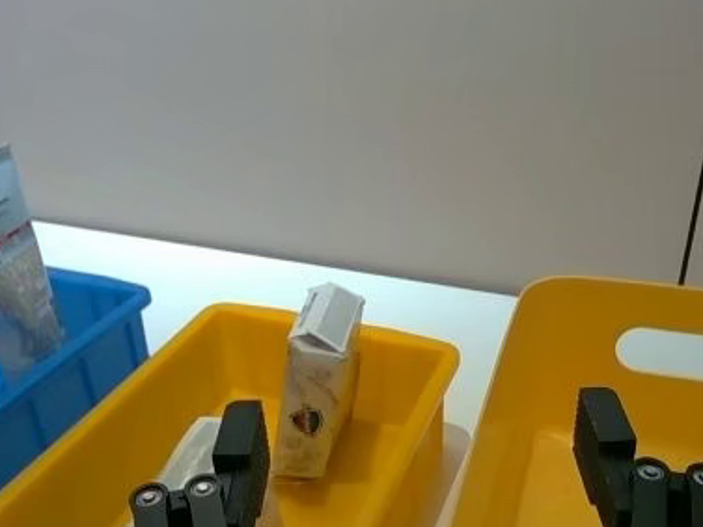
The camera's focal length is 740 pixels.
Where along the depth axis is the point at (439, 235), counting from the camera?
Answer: 0.663 metres
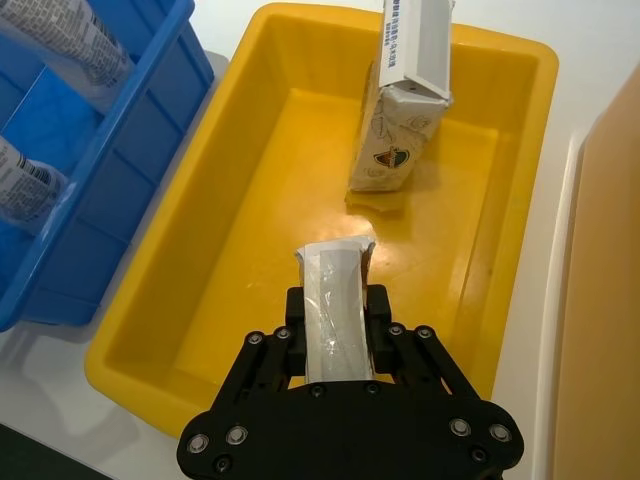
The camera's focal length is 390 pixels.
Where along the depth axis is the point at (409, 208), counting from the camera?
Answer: 0.260 metres
